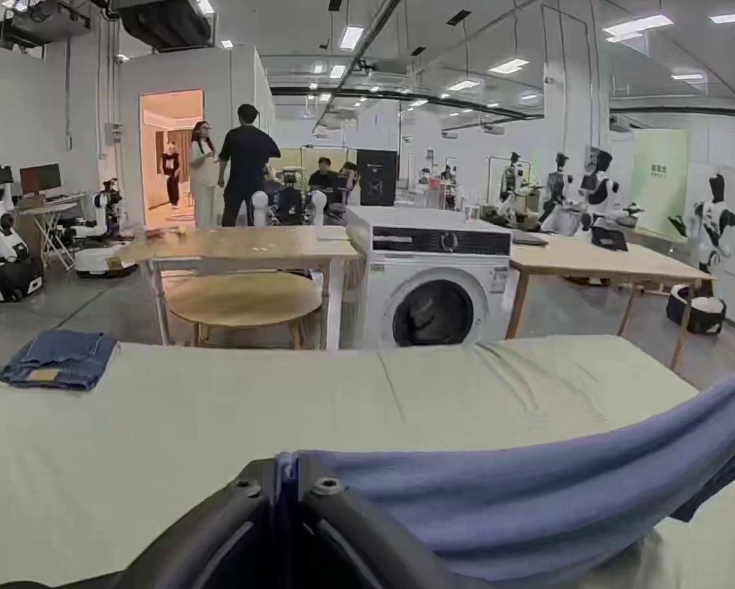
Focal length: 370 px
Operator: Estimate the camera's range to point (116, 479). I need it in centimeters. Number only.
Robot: 43.6
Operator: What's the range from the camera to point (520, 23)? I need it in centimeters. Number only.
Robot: 604.3
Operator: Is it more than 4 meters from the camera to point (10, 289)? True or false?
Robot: false
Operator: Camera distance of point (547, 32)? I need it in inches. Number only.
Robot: 210.5
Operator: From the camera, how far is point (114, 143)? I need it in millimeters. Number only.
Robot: 4622
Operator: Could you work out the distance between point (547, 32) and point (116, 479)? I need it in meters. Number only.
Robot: 8.109
